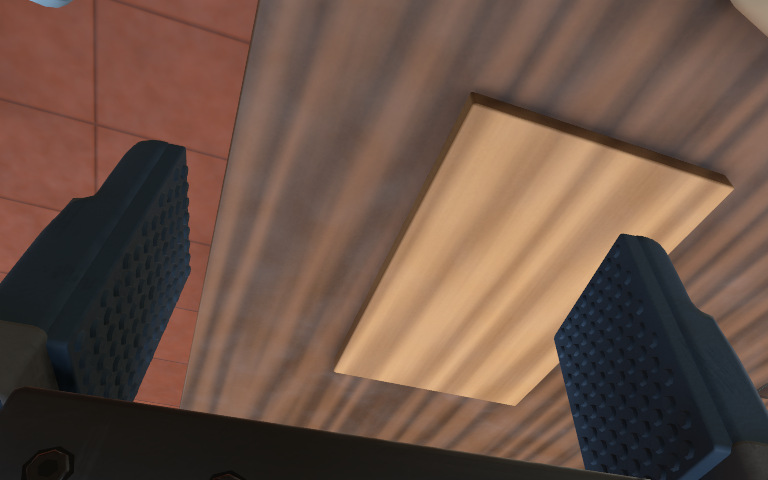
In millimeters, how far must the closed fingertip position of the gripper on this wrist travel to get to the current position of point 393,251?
257

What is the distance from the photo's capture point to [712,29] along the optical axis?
0.951ft

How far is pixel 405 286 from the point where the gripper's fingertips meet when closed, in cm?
27.7

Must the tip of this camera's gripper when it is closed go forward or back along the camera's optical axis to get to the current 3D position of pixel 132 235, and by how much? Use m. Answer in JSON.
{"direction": "back", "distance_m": 0.039}

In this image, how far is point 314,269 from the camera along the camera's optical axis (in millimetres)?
415

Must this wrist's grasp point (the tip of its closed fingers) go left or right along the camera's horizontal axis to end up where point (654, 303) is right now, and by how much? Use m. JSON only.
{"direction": "right", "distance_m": 0.050}

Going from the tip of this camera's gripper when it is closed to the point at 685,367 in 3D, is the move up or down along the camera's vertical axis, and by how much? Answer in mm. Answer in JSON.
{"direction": "down", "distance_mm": 19}

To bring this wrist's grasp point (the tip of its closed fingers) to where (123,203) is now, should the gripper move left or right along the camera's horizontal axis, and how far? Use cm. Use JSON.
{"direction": "left", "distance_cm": 4.7}

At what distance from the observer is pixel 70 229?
0.089 metres

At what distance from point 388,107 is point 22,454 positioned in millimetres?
284

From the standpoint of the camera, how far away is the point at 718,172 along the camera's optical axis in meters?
0.354

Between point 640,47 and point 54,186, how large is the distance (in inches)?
64.00

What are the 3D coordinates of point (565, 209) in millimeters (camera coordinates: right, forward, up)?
(116, 356, 20)

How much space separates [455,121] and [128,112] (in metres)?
1.273

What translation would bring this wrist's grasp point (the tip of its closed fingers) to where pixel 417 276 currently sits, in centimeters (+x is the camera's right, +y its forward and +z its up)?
(2.2, 26.8, -2.3)

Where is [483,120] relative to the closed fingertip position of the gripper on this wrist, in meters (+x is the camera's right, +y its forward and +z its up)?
(0.053, 0.178, 0.070)

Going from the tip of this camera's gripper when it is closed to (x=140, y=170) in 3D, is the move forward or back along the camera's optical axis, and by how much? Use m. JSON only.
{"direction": "back", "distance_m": 0.027}

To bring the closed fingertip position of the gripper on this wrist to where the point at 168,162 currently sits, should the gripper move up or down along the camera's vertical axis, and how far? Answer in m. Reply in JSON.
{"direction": "up", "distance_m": 0.018}

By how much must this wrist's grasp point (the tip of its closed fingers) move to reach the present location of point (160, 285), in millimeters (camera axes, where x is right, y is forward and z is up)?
(-47, -19, -6)

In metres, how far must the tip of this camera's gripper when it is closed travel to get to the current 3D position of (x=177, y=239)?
0.048
